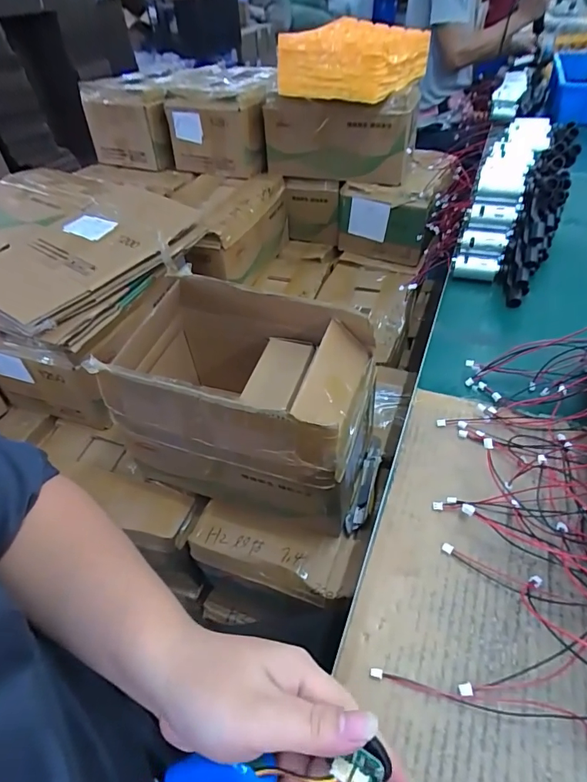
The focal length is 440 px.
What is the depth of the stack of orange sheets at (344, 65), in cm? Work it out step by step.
Opposite edges: (277, 53), (426, 66)
Physical size: about 33.3 cm
Apparent size = sqrt((426 - 277)^2 + (66 - 53)^2) = 150 px
Depth = focal length * physical size / apparent size = 440 * 33.3 / 150 = 97.7 cm
